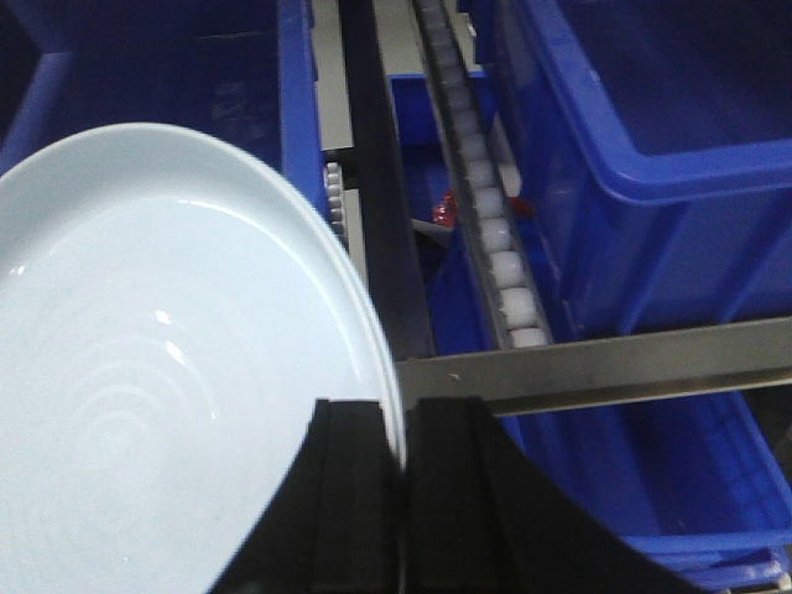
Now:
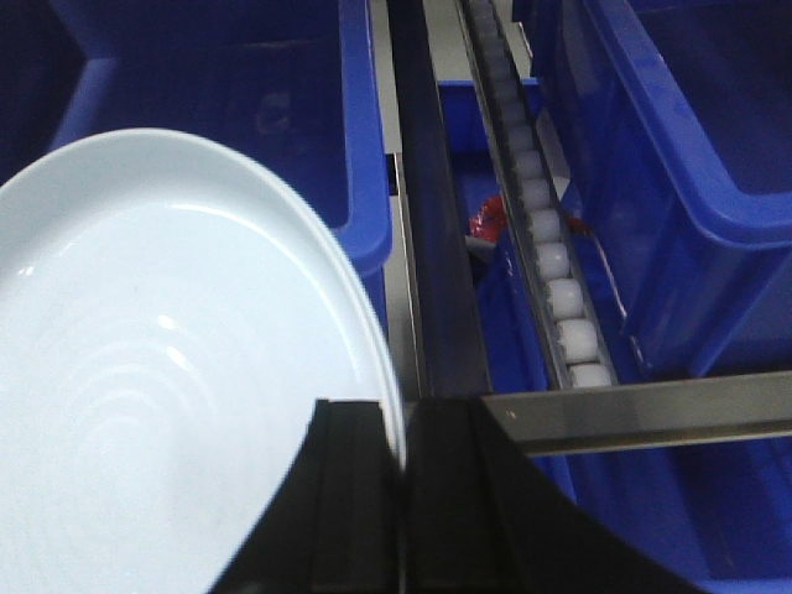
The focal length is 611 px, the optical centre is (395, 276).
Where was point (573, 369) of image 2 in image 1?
[513, 333]
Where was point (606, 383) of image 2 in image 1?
[543, 343]
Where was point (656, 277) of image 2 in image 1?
[581, 242]
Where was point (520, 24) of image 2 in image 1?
[466, 14]
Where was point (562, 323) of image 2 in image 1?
[503, 292]
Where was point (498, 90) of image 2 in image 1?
[445, 78]
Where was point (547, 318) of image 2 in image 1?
[490, 288]
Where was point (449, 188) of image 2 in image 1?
[396, 169]
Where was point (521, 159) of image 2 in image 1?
[467, 141]
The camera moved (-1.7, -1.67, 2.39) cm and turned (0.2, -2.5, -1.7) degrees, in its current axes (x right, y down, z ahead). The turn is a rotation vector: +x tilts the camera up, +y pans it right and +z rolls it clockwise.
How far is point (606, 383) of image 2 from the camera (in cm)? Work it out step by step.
In image 1: (543, 343)
Lens distortion: small
Without the rotation = (543, 343) rotated by (-0.2, 2.5, 1.7) degrees = (569, 351)
Parallax in x = 569 − 606 = -37 px
Pixels from centre = 569 − 395 = 174 px
Depth = (focal length × move right − pixels from centre × move ahead) / parallax = (611 × (-1.7) − 174 × 2.39) / (-37) = (-1038.7 − 415.86) / (-37) = -1454.56 / (-37) = 39.3 cm
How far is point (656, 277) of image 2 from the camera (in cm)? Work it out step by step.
In image 1: (581, 242)
Lens distortion: small
Without the rotation = (581, 242) rotated by (-0.2, 2.5, 1.7) degrees = (611, 250)
Parallax in x = 611 − 656 = -45 px
Pixels from centre = 611 − 395 = 216 px
Depth = (focal length × move right − pixels from centre × move ahead) / parallax = (611 × (-1.7) − 216 × 2.39) / (-45) = (-1038.7 − 516.24) / (-45) = -1554.94 / (-45) = 34.6 cm
